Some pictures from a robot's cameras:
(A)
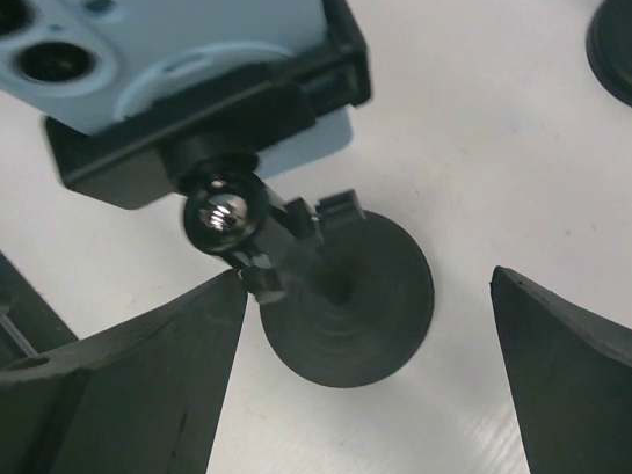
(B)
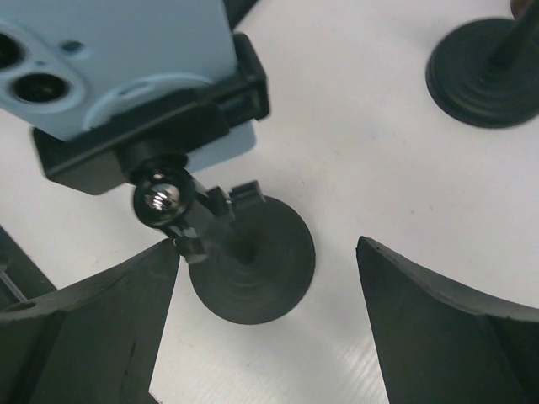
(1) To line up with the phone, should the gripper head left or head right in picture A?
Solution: left
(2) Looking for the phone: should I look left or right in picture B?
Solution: left
